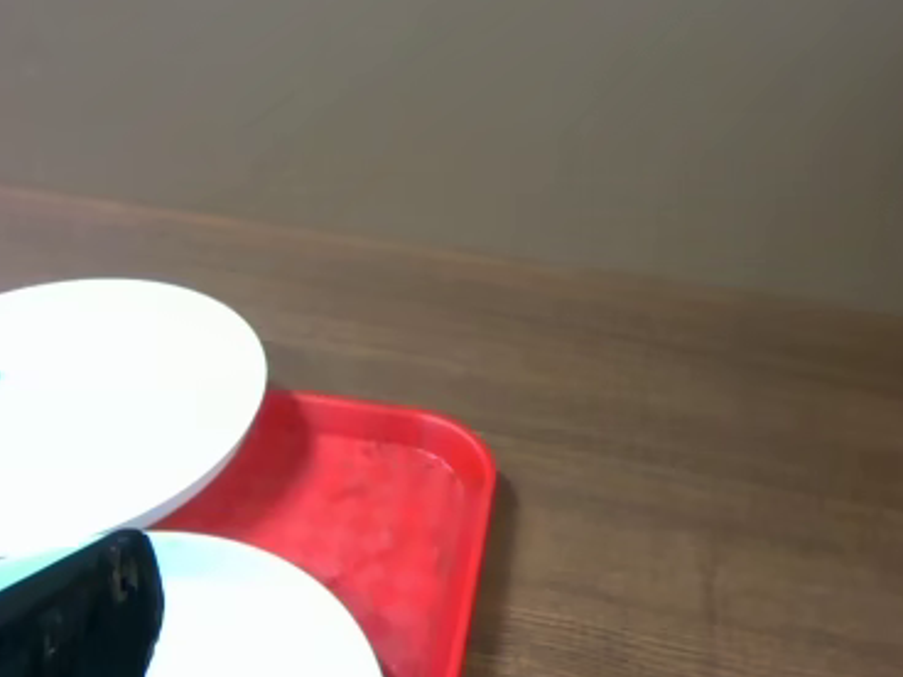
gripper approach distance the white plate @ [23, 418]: 241 millimetres
